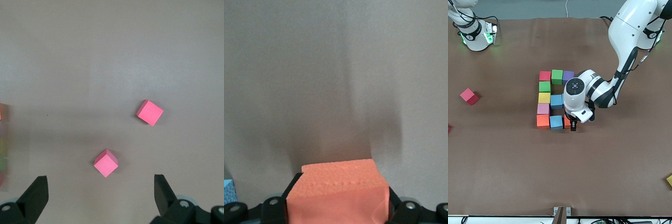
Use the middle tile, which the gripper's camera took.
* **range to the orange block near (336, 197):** 114 mm.
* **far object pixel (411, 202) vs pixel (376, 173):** Pixel (376, 173).
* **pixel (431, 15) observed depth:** 156 mm.
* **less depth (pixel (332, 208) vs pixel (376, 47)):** Pixel (332, 208).
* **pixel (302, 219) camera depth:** 113 mm.
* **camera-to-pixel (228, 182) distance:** 169 mm.
